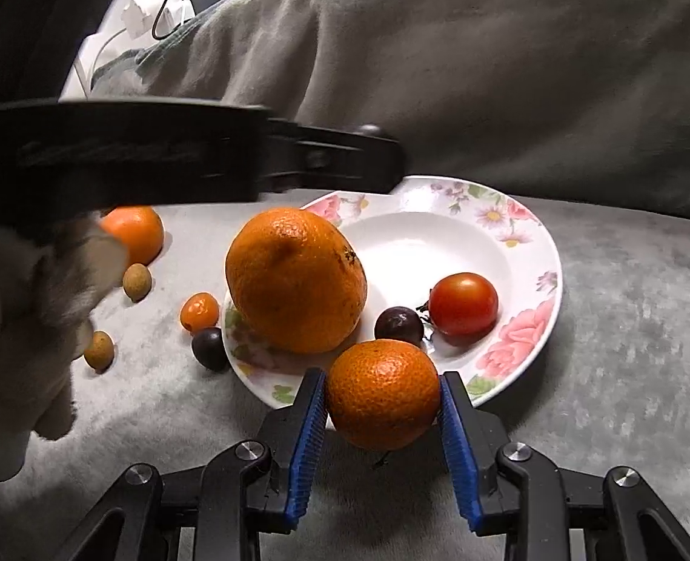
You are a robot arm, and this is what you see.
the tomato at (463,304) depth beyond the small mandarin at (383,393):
6.2 centimetres.
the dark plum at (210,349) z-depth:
19.8 centimetres.
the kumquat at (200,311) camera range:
22.5 centimetres.
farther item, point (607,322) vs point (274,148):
Point (607,322).
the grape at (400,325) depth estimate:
17.2 centimetres.
